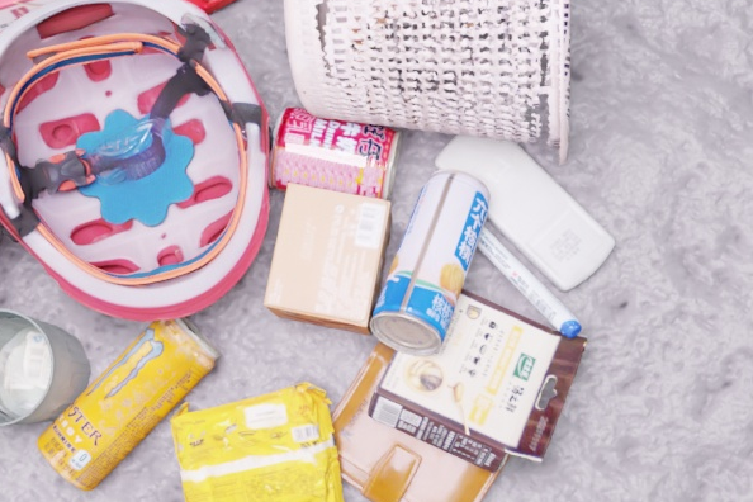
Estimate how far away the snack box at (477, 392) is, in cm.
85.1
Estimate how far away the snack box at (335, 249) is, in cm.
87.1
